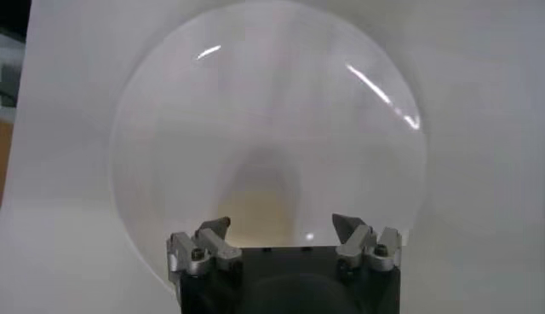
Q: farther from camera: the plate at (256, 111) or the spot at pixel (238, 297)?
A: plate at (256, 111)
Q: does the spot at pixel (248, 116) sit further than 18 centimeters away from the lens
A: Yes
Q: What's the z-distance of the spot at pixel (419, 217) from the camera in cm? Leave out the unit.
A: 30.9
